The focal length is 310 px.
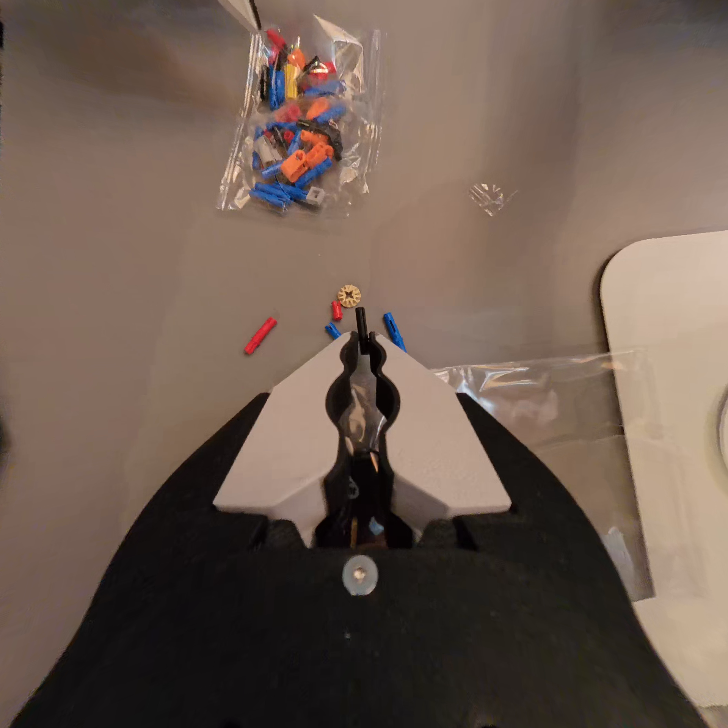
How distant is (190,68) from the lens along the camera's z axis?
7.43 inches

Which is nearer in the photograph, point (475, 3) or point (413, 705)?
point (413, 705)

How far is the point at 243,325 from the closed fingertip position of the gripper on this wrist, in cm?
7.3

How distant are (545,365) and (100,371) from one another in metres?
0.25

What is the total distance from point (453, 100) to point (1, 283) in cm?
28.9

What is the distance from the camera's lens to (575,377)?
0.16 meters

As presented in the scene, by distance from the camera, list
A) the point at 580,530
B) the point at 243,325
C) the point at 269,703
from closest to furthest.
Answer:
the point at 269,703 < the point at 580,530 < the point at 243,325

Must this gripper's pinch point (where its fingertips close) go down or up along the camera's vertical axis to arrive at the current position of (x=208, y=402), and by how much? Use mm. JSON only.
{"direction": "down", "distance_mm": 37}

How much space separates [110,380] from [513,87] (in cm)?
29.0

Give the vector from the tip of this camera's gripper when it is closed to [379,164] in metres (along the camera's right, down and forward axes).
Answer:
(0.009, -0.102, 0.027)

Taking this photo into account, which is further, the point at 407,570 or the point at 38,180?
the point at 38,180

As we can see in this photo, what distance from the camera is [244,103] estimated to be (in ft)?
0.61

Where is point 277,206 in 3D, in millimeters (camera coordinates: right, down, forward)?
(-49, -90, 174)

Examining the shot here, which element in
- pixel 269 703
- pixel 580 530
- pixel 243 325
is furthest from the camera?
pixel 243 325

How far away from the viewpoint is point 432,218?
17.6cm

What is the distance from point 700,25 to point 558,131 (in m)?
0.11

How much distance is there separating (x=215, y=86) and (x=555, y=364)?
260 millimetres

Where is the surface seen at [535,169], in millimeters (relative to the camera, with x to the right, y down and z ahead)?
(99, -112, 176)

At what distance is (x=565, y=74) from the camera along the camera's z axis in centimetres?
18.0

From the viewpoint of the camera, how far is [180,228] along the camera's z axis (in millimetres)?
181

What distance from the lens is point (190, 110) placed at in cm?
18.6

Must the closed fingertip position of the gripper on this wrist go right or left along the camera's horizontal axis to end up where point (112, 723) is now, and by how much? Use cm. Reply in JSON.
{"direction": "left", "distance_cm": 3.0}

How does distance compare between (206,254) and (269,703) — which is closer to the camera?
(269,703)

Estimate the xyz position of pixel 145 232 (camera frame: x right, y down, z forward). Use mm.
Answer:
(-129, -78, 181)

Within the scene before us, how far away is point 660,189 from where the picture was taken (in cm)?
17.2

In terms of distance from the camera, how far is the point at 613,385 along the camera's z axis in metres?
0.16

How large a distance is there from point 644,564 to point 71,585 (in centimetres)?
29.9
